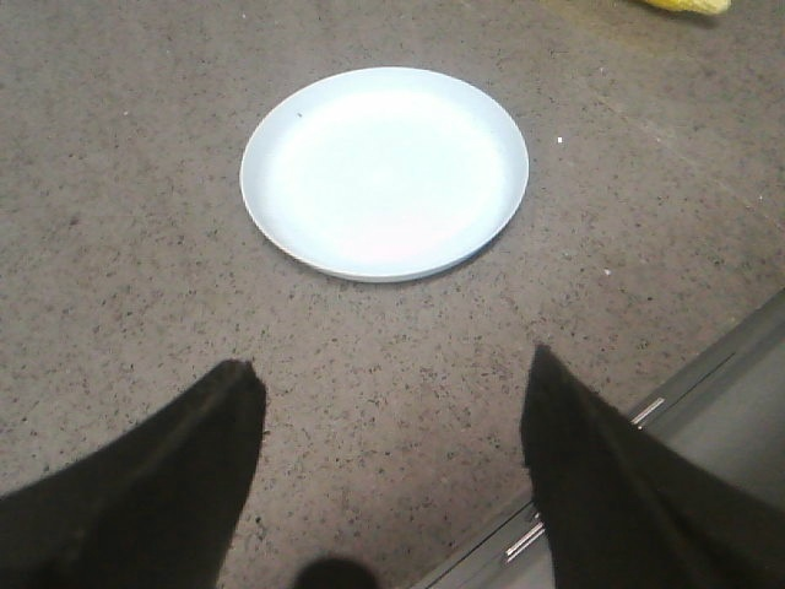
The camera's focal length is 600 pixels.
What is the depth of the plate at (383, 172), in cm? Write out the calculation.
Real size ≈ 18.1 cm
Edges: (241, 174), (528, 174)
Size in pixels = 528 - 241 = 287 px
Distance from the camera = focal length · real size / size in pixels = 600 · 18.1 / 287 = 37.8 cm
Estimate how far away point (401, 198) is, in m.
0.385
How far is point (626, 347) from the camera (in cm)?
32.4
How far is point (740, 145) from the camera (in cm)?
40.2
